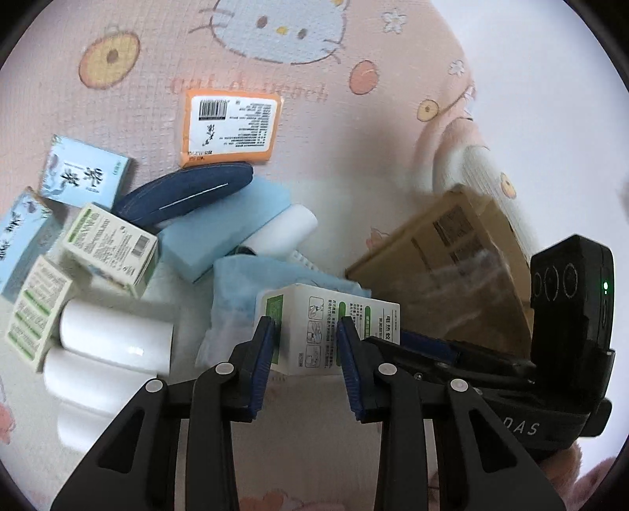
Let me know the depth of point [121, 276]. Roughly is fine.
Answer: 0.14 m
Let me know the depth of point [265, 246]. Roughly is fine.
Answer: 0.24 m
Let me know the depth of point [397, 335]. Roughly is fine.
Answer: 0.15 m
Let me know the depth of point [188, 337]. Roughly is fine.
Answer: 0.19 m
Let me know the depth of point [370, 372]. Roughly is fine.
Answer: 0.08 m
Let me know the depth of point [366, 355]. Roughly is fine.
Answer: 0.09 m
